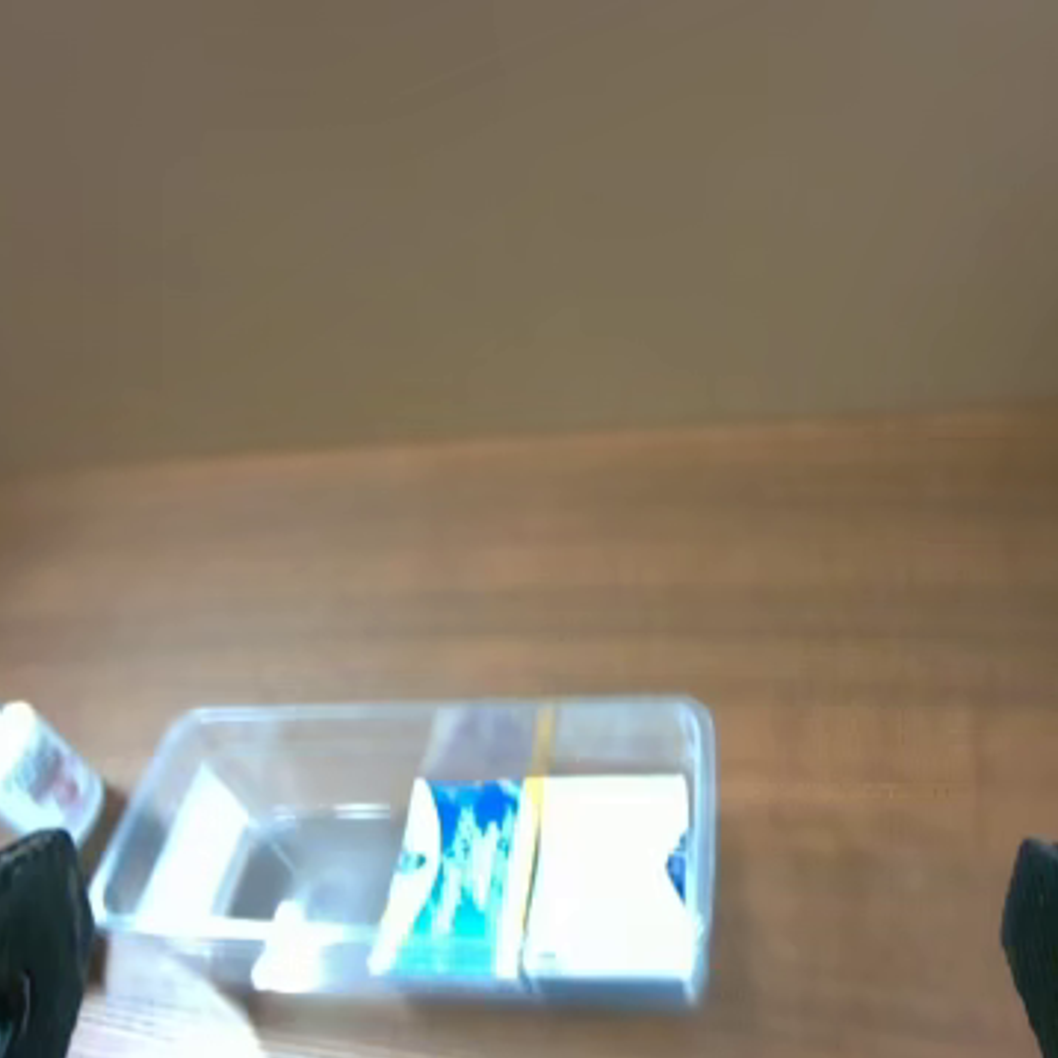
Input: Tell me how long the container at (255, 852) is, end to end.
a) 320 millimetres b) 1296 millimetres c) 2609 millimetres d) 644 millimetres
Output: a)
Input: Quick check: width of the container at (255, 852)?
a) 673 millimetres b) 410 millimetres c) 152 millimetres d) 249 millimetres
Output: c)
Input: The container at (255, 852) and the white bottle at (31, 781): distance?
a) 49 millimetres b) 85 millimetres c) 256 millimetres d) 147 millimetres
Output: d)
